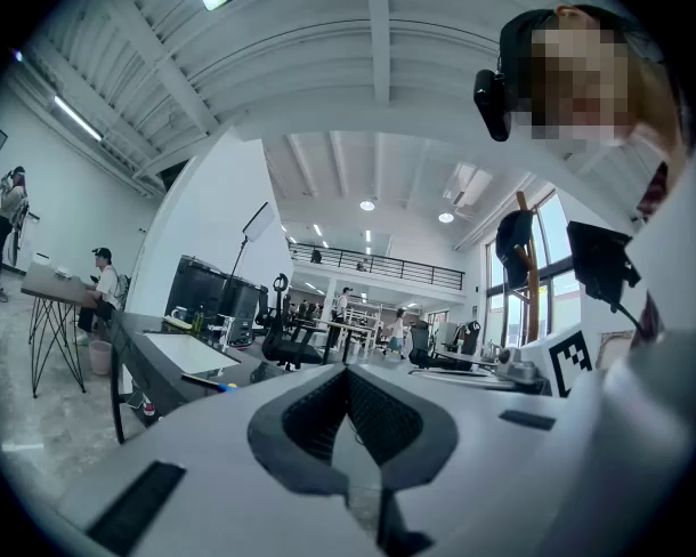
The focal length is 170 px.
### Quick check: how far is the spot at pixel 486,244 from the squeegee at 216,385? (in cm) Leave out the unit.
742

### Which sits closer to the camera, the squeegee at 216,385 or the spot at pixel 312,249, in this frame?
squeegee at 216,385

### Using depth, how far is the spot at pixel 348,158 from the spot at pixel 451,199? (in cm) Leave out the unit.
369

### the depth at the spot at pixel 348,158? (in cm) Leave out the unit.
529

